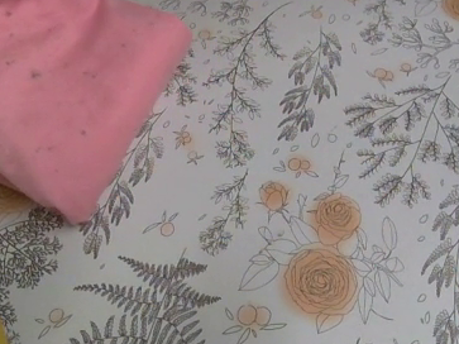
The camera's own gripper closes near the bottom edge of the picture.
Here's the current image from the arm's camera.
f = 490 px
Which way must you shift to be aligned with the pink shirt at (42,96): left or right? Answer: left
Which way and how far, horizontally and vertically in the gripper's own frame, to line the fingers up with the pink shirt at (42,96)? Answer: left: 11.8 cm / down: 2.2 cm
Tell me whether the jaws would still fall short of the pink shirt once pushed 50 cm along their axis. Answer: nope
